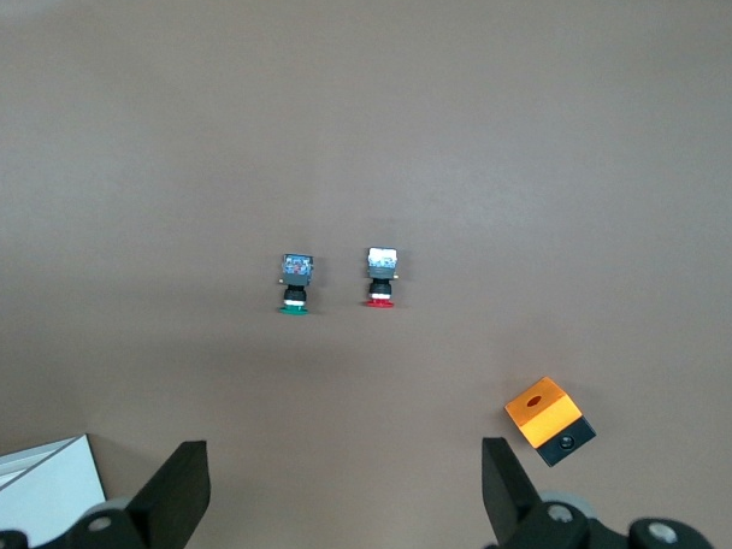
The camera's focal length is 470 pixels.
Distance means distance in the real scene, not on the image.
Question: What's the spatial distance between point (296, 501) and point (673, 114)? Use a full sentence.
Answer: The Euclidean distance from point (296, 501) to point (673, 114) measures 72.9 centimetres.

Question: So how far away from us is point (408, 465) in this picture? Use a full sentence.
Answer: The depth of point (408, 465) is 64.7 centimetres.

Question: Pick the farther one: point (102, 525) or point (673, 114). Use a full sentence.
Answer: Ranking point (102, 525) and point (673, 114) by depth, the farther comes out as point (673, 114).

Question: Estimate the distance between the camera and point (296, 501). Use a full sentence.
Answer: Relative to the camera, point (296, 501) sits at a depth of 65.9 centimetres.

